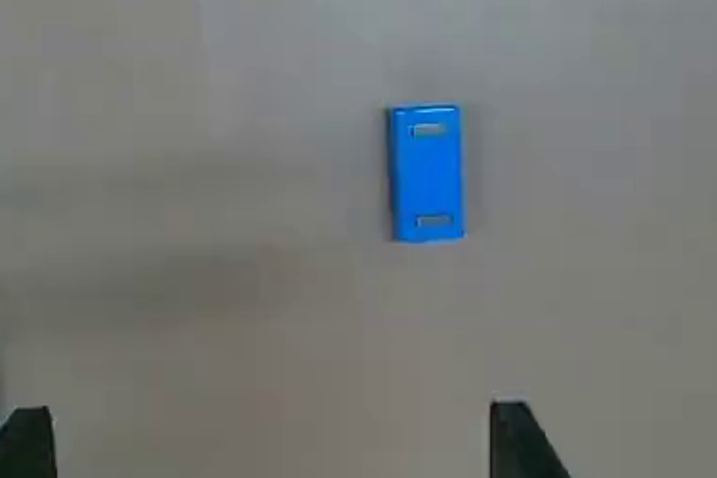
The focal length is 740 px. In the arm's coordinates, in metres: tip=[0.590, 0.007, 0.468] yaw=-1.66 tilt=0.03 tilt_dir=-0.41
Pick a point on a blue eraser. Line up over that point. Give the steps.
Blue eraser: at (424, 132)
Where the gripper would land: (305, 169)
Gap right in the image: about 0.094 m
Gap up in the image: about 0.031 m
Image right, in the arm's axes = (cos(yaw), sin(yaw)) = (cos(-1.66), sin(-1.66)) = (-0.089, -0.996)
Image up, in the arm's axes = (-sin(yaw), cos(yaw)) = (0.996, -0.089)
Move = gap right * image right + gap up * image up = 0.094 * (-0.089, -0.996) + 0.031 * (0.996, -0.089) = (0.023, -0.096) m
Goal = tip + move = (0.590, 0.007) + (0.023, -0.096) = (0.613, -0.089) m
Length of the move = sqrt(0.023^2 + (-0.096)^2) = 0.099 m
Already lined up (within 0.02 m)? 0.099 >= 0.02, so no
